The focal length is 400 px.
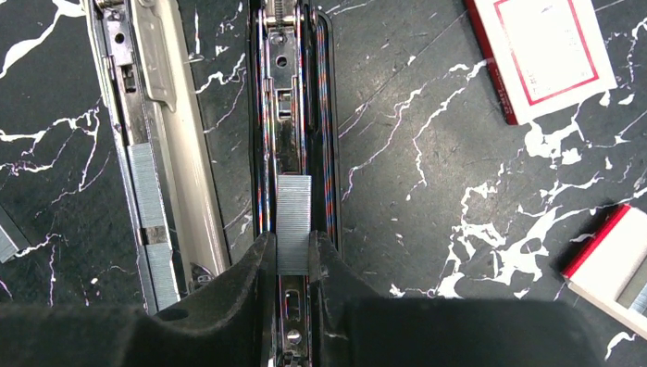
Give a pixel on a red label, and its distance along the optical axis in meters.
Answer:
(536, 36), 0.157 meters

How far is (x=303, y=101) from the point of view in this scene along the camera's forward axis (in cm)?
15.1

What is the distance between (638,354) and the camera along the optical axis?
180 mm

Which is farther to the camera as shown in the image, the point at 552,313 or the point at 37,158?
the point at 37,158

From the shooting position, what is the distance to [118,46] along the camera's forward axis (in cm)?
15.5

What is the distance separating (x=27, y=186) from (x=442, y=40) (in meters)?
0.21

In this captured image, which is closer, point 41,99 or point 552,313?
point 552,313

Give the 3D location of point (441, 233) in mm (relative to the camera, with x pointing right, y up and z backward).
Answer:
(53, -22, -180)

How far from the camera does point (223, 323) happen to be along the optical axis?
0.196 feet

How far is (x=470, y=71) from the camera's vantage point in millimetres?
171

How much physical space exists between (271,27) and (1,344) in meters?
0.14

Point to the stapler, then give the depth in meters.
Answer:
(291, 96), 0.150 meters

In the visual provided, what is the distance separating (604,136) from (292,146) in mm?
131

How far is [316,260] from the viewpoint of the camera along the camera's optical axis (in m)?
0.11

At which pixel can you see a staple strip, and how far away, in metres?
(146, 184), 0.158 metres

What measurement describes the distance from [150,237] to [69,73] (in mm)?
92

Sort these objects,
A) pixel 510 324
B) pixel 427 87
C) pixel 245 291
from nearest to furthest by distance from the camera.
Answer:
pixel 510 324 < pixel 245 291 < pixel 427 87

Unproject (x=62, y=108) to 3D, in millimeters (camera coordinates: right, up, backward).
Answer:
(-125, 36, -188)

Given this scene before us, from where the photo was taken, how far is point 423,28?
170mm

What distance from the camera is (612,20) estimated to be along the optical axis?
0.538ft
